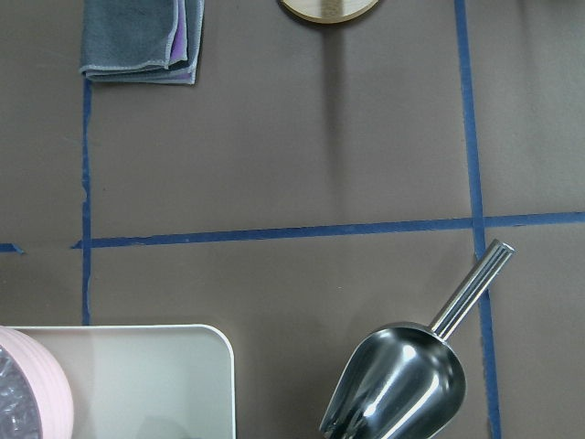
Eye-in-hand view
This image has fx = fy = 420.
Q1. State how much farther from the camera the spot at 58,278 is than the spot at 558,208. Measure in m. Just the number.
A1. 0.066

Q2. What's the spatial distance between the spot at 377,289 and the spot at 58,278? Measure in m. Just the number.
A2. 0.341

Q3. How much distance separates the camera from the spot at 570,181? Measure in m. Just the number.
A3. 0.393

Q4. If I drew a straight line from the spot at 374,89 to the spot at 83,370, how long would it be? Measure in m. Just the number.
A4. 0.419

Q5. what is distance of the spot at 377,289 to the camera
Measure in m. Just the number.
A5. 0.410

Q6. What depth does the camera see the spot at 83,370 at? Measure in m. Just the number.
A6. 0.442

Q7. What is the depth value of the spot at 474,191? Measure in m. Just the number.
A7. 0.404

